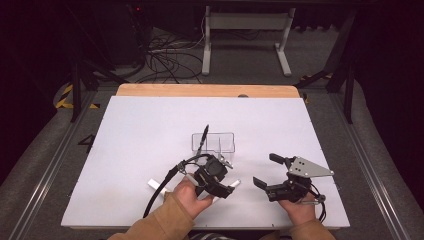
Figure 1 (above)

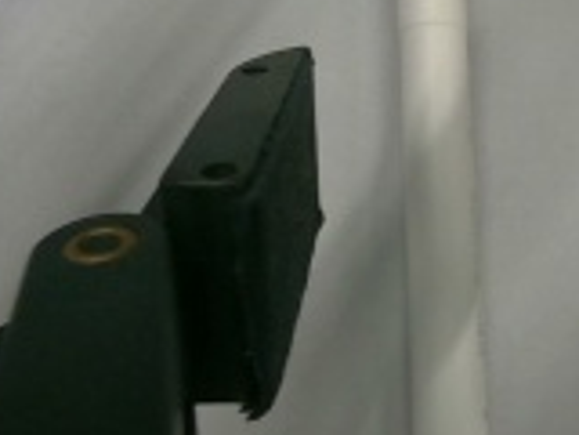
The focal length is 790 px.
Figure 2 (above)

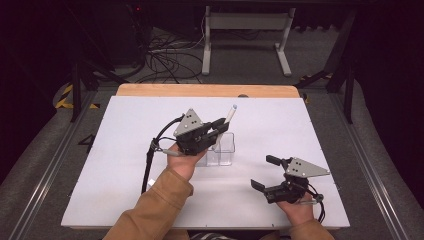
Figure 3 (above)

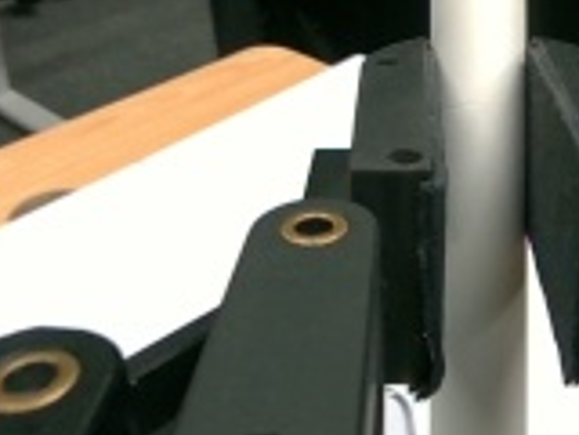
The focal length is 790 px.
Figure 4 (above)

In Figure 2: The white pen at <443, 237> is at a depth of 138 millimeters.
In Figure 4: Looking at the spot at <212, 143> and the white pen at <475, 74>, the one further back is the spot at <212, 143>.
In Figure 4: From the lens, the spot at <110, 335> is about 360 millimeters away.
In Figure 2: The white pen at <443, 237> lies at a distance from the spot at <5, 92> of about 82 millimeters.
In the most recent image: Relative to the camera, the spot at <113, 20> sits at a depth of 2318 millimeters.
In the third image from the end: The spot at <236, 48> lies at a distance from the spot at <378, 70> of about 27 millimeters.
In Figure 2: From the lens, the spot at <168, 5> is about 149 millimeters away.
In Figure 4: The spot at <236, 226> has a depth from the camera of 420 millimeters.
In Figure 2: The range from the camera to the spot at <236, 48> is 148 millimeters.
